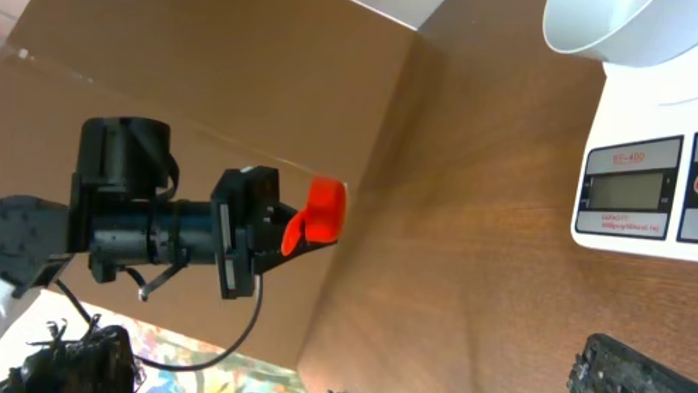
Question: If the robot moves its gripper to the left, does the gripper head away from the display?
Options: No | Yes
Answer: Yes

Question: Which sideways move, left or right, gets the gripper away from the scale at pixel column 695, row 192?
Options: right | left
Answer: left

